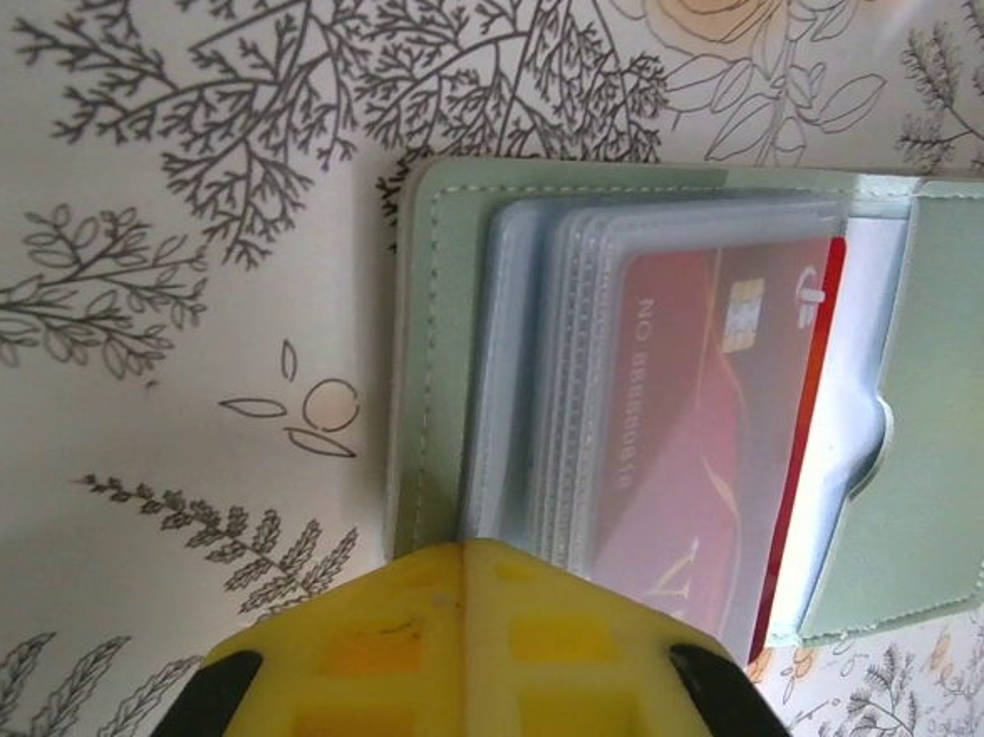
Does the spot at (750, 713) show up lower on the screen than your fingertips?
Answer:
yes
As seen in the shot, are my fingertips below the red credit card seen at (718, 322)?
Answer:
yes
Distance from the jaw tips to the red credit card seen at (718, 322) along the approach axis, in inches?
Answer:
0.6 in
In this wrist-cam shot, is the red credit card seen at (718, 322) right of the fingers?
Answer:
yes
